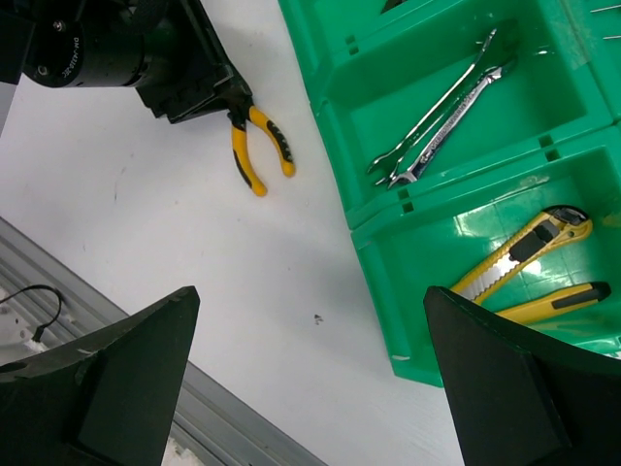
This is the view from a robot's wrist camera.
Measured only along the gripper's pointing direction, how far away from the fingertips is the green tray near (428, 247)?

0.121 m

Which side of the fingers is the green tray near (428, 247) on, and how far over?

right 0.097 m

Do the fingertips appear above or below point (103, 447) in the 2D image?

above

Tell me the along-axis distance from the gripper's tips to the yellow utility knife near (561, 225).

0.106 m

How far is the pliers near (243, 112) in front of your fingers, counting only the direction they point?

0.267 m

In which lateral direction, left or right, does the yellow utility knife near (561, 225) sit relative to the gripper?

right

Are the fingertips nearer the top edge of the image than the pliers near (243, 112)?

no

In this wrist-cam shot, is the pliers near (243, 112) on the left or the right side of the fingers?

left

